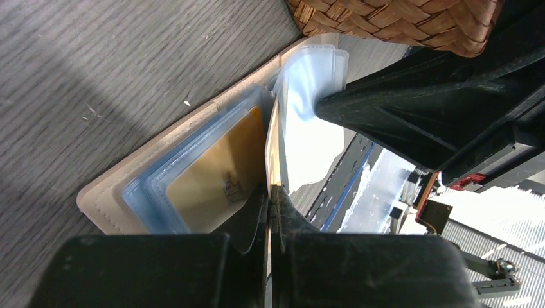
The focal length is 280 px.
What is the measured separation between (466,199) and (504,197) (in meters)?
0.432

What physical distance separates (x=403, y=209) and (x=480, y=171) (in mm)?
705

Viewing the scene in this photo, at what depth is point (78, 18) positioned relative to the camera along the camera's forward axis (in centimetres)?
6.9

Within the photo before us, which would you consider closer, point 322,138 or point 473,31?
point 473,31

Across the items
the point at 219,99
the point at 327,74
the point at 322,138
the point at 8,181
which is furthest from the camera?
the point at 322,138

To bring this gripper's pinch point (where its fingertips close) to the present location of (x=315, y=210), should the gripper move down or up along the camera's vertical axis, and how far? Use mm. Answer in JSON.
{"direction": "down", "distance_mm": 34}

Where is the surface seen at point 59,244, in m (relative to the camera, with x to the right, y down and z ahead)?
(-0.066, 0.028, 0.085)

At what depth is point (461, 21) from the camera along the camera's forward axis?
0.294 feet

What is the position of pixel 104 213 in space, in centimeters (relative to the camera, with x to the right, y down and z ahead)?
(-5.6, 2.0, 9.2)

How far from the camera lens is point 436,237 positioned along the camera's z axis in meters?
0.035

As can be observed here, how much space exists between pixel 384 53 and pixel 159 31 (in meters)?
0.227

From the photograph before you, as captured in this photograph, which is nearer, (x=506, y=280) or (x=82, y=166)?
(x=82, y=166)

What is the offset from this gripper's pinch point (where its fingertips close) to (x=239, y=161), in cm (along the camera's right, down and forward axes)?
(-1.3, -1.5, -1.5)

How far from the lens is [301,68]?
0.496 feet

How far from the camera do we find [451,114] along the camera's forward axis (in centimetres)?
13.9

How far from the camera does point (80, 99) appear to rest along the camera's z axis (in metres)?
0.076

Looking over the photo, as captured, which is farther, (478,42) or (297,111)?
(297,111)

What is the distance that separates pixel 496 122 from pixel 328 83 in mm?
84

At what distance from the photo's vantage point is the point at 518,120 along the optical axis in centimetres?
11.7

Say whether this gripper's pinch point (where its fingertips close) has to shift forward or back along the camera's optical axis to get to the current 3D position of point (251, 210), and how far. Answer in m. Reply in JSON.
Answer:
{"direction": "back", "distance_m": 0.047}

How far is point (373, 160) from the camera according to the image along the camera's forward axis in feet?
1.193

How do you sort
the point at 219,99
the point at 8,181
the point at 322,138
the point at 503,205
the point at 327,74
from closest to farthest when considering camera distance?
the point at 8,181 → the point at 219,99 → the point at 327,74 → the point at 322,138 → the point at 503,205

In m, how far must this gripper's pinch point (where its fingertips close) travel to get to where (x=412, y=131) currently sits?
0.089

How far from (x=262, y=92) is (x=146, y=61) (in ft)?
0.192

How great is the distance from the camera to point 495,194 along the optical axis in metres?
3.524

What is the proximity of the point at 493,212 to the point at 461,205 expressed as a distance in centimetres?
36.8

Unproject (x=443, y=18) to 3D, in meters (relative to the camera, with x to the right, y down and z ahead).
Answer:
(0.057, -0.046, 0.092)
